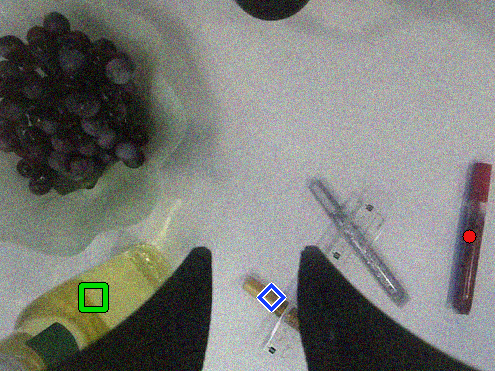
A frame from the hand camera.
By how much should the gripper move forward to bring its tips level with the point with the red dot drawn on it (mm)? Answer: 183 mm
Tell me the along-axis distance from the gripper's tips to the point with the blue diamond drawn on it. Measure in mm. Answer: 175 mm
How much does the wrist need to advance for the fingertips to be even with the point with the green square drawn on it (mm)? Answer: 91 mm
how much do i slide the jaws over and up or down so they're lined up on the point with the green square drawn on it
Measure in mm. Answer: 98 mm left / 84 mm down
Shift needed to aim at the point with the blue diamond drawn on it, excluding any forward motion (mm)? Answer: 17 mm right / 151 mm down
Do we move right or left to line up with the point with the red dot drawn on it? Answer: Right
